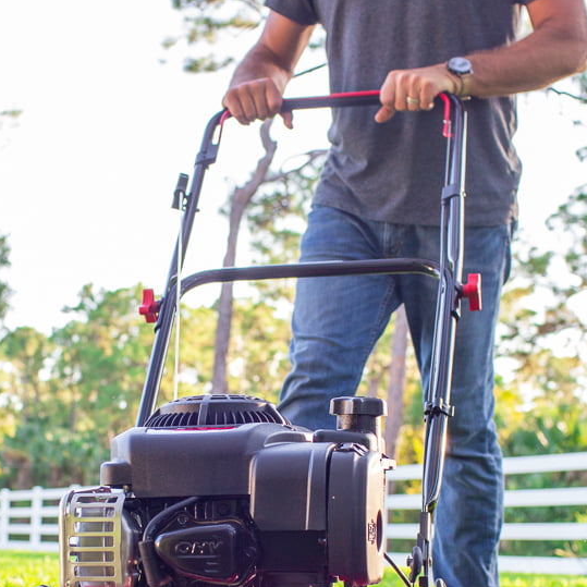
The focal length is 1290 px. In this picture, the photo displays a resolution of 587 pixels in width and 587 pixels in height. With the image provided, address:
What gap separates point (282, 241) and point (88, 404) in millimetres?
15192

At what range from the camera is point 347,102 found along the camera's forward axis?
9.63ft

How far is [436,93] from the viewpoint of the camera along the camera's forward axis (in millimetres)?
2737

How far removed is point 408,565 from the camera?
2317 mm

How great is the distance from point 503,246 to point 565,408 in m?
10.4

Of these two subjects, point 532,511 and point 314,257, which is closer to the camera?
point 314,257

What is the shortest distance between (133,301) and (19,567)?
93.3 feet

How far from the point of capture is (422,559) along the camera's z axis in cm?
225

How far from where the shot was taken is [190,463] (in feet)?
6.96

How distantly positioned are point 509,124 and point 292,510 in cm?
154

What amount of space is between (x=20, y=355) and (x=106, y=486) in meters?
37.8

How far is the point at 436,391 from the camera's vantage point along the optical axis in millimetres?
2426

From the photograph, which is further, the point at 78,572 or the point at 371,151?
the point at 371,151

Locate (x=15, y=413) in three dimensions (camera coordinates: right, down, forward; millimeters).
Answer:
(-6757, 2921, 31171)

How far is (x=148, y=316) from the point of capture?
2761 mm

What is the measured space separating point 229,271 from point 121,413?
33157 mm

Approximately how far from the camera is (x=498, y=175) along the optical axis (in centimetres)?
319

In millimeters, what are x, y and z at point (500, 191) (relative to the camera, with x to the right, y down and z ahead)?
(503, -250, 3180)

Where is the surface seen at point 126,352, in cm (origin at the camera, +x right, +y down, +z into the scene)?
(-475, 168, 3663)

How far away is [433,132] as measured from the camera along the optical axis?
316 centimetres

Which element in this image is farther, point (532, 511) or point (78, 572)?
point (532, 511)

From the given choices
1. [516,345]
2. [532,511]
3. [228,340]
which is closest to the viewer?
[532,511]

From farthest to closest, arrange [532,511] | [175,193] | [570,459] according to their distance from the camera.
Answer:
1. [532,511]
2. [570,459]
3. [175,193]
